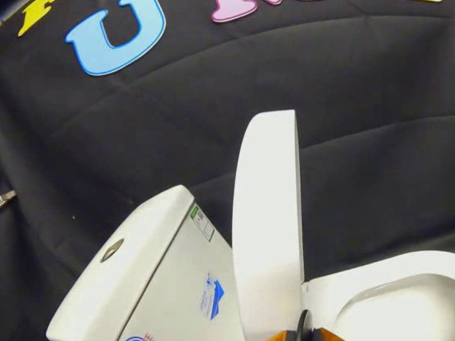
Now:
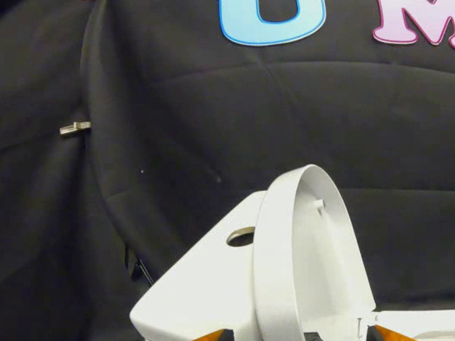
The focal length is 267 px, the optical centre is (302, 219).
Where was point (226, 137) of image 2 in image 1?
[122, 160]
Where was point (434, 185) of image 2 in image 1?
[331, 136]
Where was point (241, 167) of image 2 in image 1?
[143, 183]
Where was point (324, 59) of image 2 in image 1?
[173, 59]
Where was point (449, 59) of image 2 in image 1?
[297, 12]
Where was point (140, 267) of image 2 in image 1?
hidden
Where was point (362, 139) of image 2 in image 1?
[236, 117]
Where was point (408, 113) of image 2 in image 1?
[270, 77]
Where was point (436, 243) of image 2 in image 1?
[363, 193]
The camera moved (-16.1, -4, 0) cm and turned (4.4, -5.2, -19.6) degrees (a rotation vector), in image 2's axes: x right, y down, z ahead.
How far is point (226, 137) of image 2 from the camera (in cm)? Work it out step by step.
Same point in image 1: (122, 160)
Lens distortion: too large to triangulate
Depth by eye ≈ 66.7 cm
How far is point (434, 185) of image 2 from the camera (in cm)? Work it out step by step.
Same point in image 1: (331, 136)
Lens distortion: too large to triangulate
Depth by eye ≈ 66.8 cm
